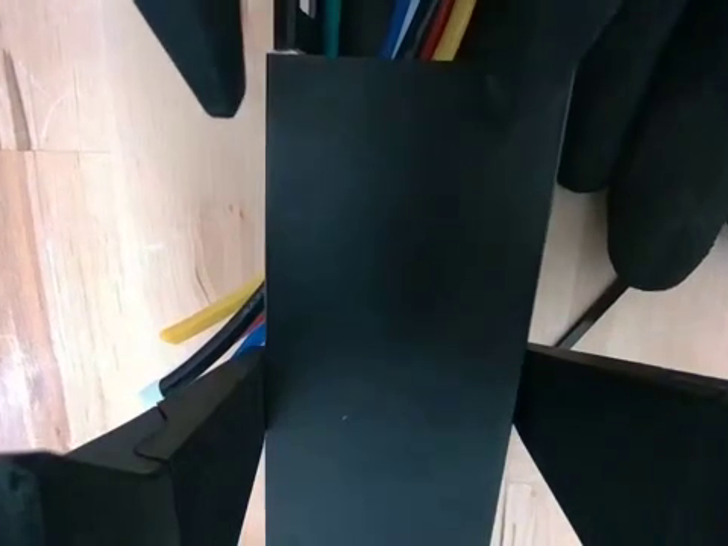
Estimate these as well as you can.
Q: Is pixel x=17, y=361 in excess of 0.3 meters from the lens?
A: No.
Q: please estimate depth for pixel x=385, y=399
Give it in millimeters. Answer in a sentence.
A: Along the camera's viewing axis, pixel x=385, y=399 is 93 millimeters out.
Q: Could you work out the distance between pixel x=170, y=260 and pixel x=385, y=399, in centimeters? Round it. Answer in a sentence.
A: The distance of pixel x=170, y=260 from pixel x=385, y=399 is about 9 centimeters.
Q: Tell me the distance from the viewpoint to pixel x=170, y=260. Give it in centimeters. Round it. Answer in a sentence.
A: The camera is separated from pixel x=170, y=260 by 15 centimeters.
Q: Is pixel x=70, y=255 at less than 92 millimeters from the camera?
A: No.
